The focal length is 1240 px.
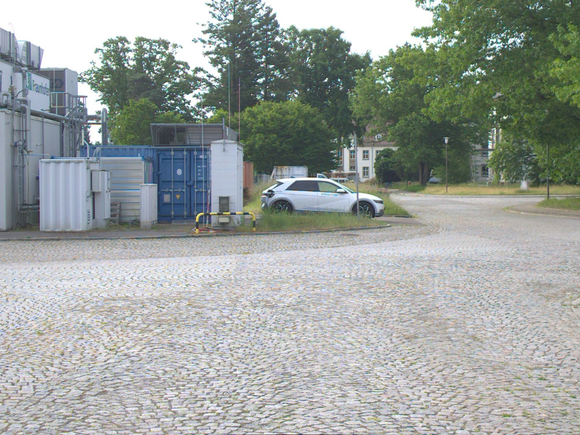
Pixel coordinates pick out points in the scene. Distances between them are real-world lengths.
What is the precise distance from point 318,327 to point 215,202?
27.9 metres

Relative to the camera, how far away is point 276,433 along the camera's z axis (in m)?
7.74

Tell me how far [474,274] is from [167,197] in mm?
17783

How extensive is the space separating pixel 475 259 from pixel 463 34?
109ft

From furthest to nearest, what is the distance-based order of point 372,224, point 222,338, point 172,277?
point 372,224, point 172,277, point 222,338

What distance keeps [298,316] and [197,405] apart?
5856 mm

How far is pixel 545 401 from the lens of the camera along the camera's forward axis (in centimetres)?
900

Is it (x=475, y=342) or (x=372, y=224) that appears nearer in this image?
(x=475, y=342)

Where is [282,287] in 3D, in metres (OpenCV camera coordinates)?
(-0.11, 1.03, 18.55)

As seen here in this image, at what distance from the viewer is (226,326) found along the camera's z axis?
13.5 meters

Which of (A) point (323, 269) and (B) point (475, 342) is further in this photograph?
(A) point (323, 269)

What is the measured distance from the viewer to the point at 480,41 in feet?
185

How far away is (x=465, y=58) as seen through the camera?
64602mm

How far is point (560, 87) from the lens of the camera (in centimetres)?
5342

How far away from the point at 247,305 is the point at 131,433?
8146 millimetres

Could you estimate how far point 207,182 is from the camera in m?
41.4

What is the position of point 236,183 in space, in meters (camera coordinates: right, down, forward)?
(-1.60, -1.01, 37.10)

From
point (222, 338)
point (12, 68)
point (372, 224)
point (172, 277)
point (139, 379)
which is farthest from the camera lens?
point (372, 224)

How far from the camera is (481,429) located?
787 cm

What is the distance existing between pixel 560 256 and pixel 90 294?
12.6 m

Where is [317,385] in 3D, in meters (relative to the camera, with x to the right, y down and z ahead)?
(0.21, 1.27, 9.46)

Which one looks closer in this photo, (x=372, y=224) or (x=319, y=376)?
(x=319, y=376)

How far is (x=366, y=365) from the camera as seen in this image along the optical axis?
421 inches
